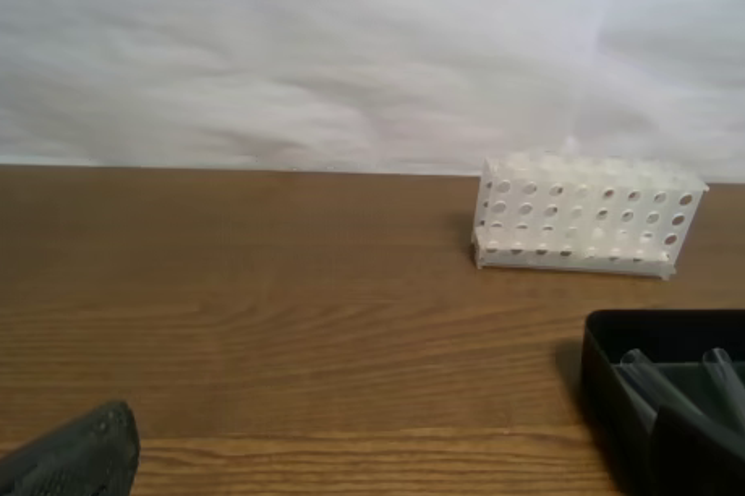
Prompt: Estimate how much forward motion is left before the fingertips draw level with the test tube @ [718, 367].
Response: 9.1 in.

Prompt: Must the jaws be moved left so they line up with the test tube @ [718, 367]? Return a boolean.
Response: false

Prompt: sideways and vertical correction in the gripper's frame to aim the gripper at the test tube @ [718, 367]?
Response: 8.5 in right, 6.6 in down.

